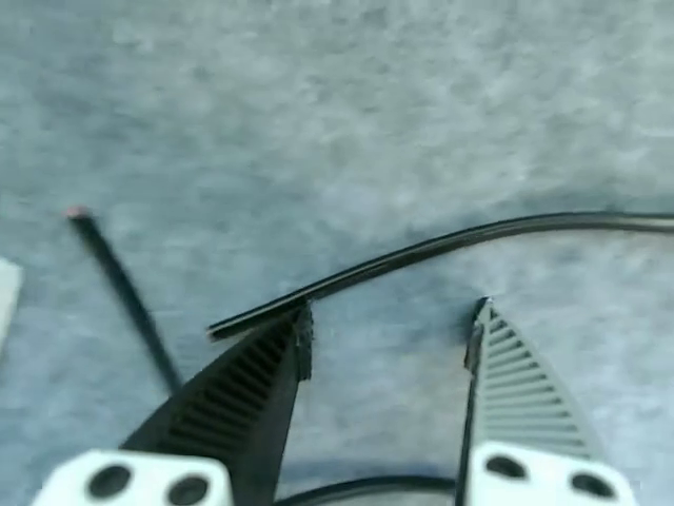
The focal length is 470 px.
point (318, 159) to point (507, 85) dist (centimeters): 5
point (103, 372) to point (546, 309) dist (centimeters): 13
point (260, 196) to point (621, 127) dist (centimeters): 10
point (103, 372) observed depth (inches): 6
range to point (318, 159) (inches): 5
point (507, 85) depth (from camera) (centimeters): 12
